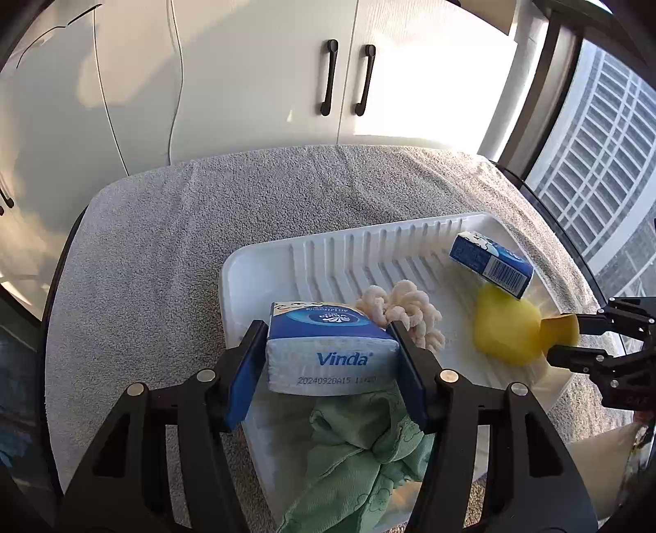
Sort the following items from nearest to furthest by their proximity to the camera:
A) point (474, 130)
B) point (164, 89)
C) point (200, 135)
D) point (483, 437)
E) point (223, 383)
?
point (223, 383) < point (483, 437) < point (164, 89) < point (200, 135) < point (474, 130)

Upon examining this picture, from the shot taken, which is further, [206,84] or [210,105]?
[210,105]

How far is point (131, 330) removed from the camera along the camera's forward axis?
0.149 metres

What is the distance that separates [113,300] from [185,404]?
0.566 ft

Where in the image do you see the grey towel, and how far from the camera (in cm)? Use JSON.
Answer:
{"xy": [164, 254], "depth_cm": 19.4}

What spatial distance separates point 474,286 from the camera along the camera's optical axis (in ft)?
0.678

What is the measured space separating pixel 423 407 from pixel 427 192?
0.278 m

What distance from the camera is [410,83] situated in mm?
348

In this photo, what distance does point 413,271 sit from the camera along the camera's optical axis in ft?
0.690

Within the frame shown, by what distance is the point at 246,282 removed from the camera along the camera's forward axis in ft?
0.543

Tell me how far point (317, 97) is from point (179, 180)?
24.3cm

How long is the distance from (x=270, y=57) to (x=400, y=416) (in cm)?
41.0

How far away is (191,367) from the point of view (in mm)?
143

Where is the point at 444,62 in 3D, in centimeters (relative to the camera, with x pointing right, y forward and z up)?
(21.7, 31.5, 36.5)

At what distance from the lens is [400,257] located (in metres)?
0.216

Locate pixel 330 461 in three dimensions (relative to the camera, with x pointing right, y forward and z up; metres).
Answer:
(0.002, 0.085, -0.087)

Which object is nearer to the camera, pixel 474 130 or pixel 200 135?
pixel 200 135

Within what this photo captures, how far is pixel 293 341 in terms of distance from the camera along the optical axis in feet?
0.303
